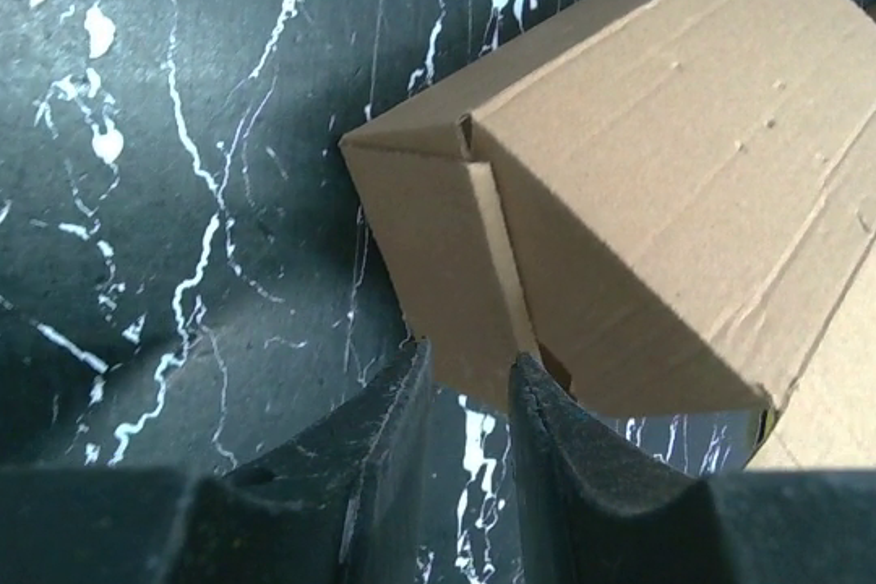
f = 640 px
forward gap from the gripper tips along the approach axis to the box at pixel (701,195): 4 centimetres.
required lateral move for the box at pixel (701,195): Right.
